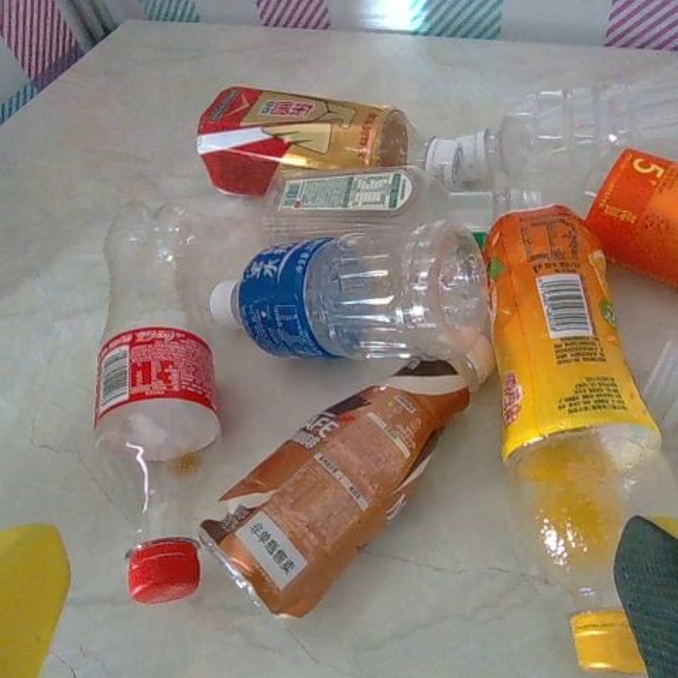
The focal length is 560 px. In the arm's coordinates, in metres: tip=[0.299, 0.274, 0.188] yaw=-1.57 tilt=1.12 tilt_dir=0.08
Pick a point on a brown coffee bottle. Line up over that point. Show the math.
Brown coffee bottle: at (339, 488)
Where the gripper would land: (415, 676)
Gap right in the image ≈ -0.021 m
Gap up in the image ≈ 0.061 m
Image right, in the arm's axes = (cos(yaw), sin(yaw)) = (cos(-1.57), sin(-1.57)) = (0.001, -1.000)
Image up, in the arm's axes = (-sin(yaw), cos(yaw)) = (1.000, 0.001)
Move = gap right · image right + gap up · image up = -0.021 · (0.001, -1.000) + 0.061 · (1.000, 0.001) = (0.061, 0.021) m
New position = tip + move = (0.299, 0.274) + (0.061, 0.021) = (0.360, 0.295) m
Distance to move = √(0.061² + 0.021²) = 0.065 m
Already lined up (within 0.02 m)? 0.065 ≥ 0.02, so no
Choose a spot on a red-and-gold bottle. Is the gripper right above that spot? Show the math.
Red-and-gold bottle: at (298, 134)
Where the gripper would land: (415, 676)
Gap right in the image ≈ -0.042 m
Gap up in the image ≈ 0.297 m
Image right, in the arm's axes = (cos(yaw), sin(yaw)) = (cos(-1.57), sin(-1.57)) = (0.001, -1.000)
Image up, in the arm's axes = (-sin(yaw), cos(yaw)) = (1.000, 0.001)
Move = gap right · image right + gap up · image up = -0.042 · (0.001, -1.000) + 0.297 · (1.000, 0.001) = (0.297, 0.042) m
New position = tip + move = (0.299, 0.274) + (0.297, 0.042) = (0.596, 0.316) m
Distance to move = √(0.297² + 0.042²) = 0.300 m
Lined up (within 0.02 m)? 0.300 ≥ 0.02, so no
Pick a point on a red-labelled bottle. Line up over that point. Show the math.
Red-labelled bottle: at (157, 397)
Where the gripper would land: (415, 676)
Gap right in the image ≈ -0.107 m
Gap up in the image ≈ 0.110 m
Image right, in the arm's axes = (cos(yaw), sin(yaw)) = (cos(-1.57), sin(-1.57)) = (0.001, -1.000)
Image up, in the arm's axes = (-sin(yaw), cos(yaw)) = (1.000, 0.001)
Move = gap right · image right + gap up · image up = -0.107 · (0.001, -1.000) + 0.110 · (1.000, 0.001) = (0.110, 0.107) m
New position = tip + move = (0.299, 0.274) + (0.110, 0.107) = (0.409, 0.381) m
Distance to move = √(0.110² + 0.107²) = 0.153 m
Already lined up (within 0.02 m)? 0.153 ≥ 0.02, so no
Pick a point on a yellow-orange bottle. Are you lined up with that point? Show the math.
Yellow-orange bottle: at (565, 341)
Where the gripper would land: (415, 676)
Gap right in the image ≈ 0.080 m
Gap up in the image ≈ 0.115 m
Image right, in the arm's axes = (cos(yaw), sin(yaw)) = (cos(-1.57), sin(-1.57)) = (0.001, -1.000)
Image up, in the arm's axes = (-sin(yaw), cos(yaw)) = (1.000, 0.001)
Move = gap right · image right + gap up · image up = 0.080 · (0.001, -1.000) + 0.115 · (1.000, 0.001) = (0.115, -0.080) m
New position = tip + move = (0.299, 0.274) + (0.115, -0.080) = (0.414, 0.194) m
Distance to move = √(0.115² + (-0.080)²) = 0.140 m
Lined up (within 0.02 m)? 0.140 ≥ 0.02, so no
